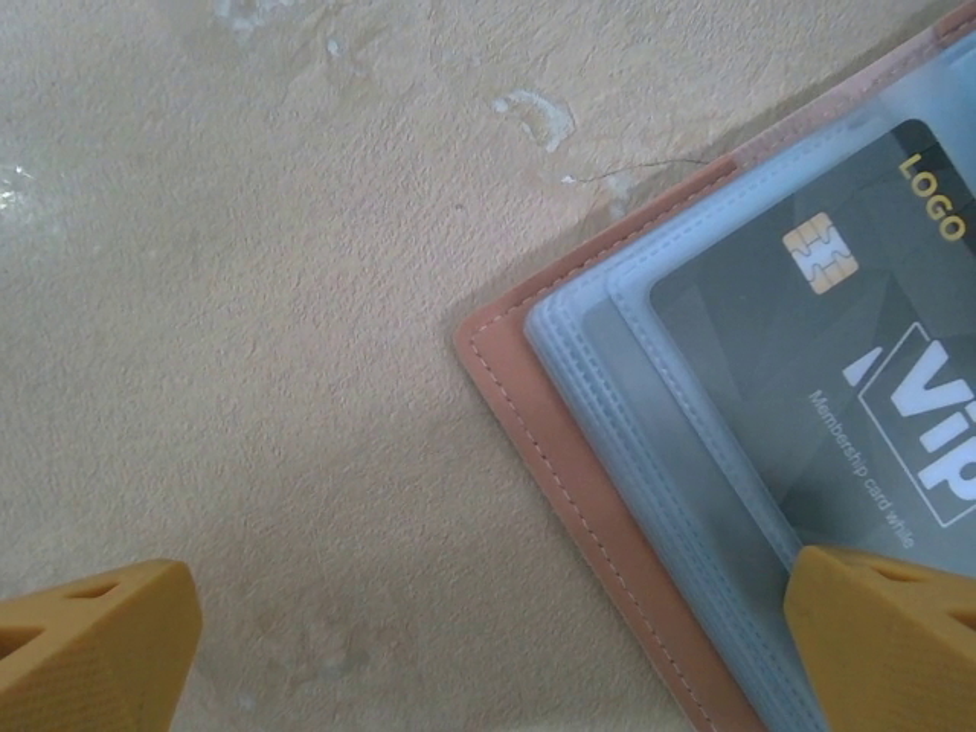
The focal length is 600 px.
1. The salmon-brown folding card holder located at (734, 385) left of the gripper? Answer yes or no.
no
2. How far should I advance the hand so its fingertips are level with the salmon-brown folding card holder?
approximately 1.4 cm
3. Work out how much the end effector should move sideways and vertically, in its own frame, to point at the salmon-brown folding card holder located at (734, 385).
3.9 cm to the right, 2.8 cm up
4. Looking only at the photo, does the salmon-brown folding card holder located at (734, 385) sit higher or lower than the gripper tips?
higher
